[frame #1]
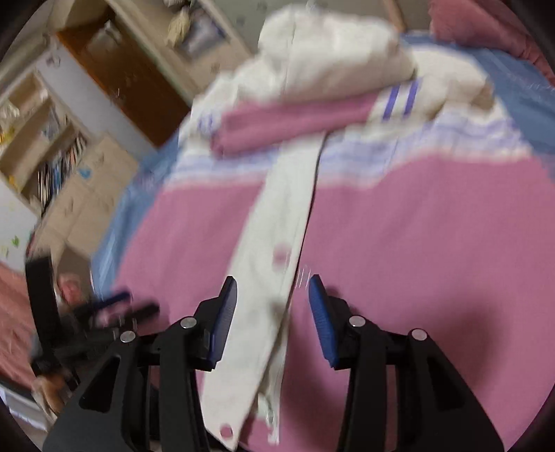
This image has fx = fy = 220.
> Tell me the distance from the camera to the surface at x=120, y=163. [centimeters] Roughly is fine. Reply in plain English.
Estimated at 121 centimetres.
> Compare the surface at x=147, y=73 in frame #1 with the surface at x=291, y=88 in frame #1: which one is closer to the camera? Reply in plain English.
The closer one is the surface at x=291, y=88 in frame #1.
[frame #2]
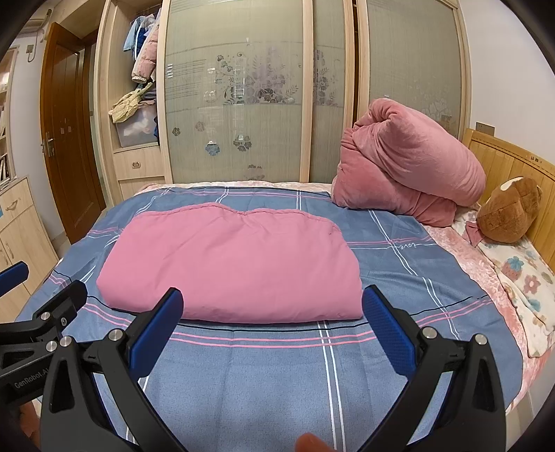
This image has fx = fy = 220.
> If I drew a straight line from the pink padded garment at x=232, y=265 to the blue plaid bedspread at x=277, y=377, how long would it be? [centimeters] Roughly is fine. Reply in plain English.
About 22 centimetres, straight-line.
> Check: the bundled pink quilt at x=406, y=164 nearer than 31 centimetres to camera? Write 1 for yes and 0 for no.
0
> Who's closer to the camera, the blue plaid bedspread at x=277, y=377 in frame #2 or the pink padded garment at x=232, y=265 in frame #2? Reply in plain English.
The nearer one is the blue plaid bedspread.
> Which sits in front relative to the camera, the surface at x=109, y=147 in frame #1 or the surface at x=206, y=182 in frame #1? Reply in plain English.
It's the surface at x=206, y=182 in frame #1.
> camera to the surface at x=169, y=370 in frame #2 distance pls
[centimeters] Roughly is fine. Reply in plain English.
It's about 26 centimetres away.
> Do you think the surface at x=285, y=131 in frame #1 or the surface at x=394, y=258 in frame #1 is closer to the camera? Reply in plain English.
It looks like the surface at x=394, y=258 in frame #1 is nearer.
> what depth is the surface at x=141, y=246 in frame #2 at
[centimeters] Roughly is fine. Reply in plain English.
The surface at x=141, y=246 in frame #2 sits about 41 centimetres away.
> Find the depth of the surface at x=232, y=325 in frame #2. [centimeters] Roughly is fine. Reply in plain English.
Roughly 36 centimetres.
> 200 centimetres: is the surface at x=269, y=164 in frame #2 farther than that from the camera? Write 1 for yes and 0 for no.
0
